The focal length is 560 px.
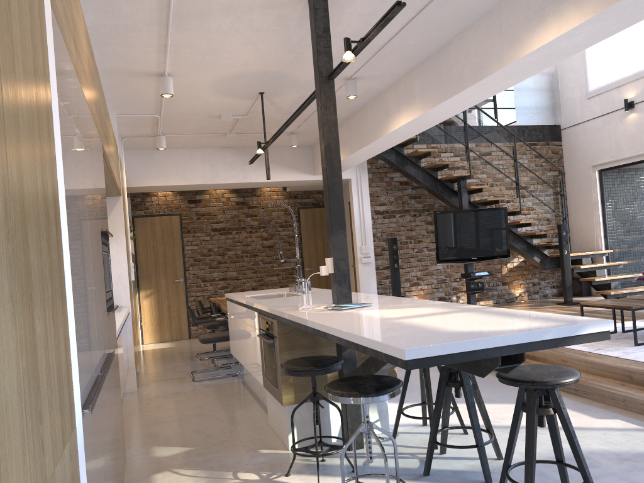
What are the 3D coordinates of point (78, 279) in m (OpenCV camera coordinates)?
(-0.76, 0.09, 1.74)

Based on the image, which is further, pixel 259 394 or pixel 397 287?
pixel 397 287

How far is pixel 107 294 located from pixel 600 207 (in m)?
8.35

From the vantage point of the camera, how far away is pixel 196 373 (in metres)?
6.33

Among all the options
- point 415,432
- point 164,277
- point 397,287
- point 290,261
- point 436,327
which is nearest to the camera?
point 436,327

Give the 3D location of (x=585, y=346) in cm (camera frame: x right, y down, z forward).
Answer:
(240, 87, 507)

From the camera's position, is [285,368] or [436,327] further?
[285,368]

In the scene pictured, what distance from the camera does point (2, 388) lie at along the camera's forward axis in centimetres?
79

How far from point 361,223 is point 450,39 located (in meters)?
4.24

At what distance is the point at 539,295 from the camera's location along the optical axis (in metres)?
9.42

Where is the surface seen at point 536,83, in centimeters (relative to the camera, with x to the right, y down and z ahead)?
(364, -282, 947)

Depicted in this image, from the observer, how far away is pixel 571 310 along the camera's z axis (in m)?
7.64

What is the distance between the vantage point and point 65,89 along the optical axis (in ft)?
5.76

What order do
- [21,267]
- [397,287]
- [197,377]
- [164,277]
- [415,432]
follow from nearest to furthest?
1. [21,267]
2. [415,432]
3. [197,377]
4. [397,287]
5. [164,277]

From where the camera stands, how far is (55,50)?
161 centimetres

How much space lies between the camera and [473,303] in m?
8.12

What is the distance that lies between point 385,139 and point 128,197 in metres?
4.87

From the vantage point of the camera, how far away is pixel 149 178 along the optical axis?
7.62 metres

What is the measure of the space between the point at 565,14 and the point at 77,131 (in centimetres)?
282

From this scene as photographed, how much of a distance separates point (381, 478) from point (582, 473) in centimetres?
104

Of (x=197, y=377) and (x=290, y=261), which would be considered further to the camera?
(x=290, y=261)

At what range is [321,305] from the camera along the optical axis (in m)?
3.48

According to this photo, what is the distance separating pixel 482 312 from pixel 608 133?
7566 millimetres
